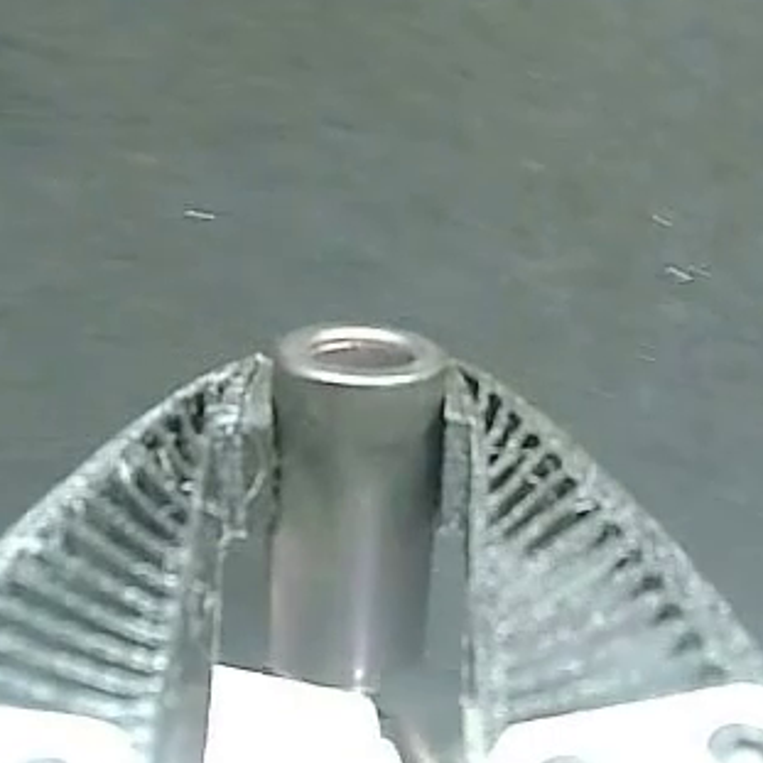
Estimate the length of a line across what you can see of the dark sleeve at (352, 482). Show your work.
True size: about 4.1 cm
Edges: (337, 685), (365, 328)
Size in the image = sqrt((365 - 337)^2 + (685 - 328)^2) = 358 px
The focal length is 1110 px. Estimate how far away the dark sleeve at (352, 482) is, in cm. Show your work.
Depth = focal length * true size / size in the image = 1110 * 4.1 / 358 = 12.7 cm
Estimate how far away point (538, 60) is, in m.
0.264
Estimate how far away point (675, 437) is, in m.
0.261
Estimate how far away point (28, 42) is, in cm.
25.0
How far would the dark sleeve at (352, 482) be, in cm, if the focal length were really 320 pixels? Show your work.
Depth = focal length * true size / size in the image = 320 * 4.1 / 358 = 3.7 cm
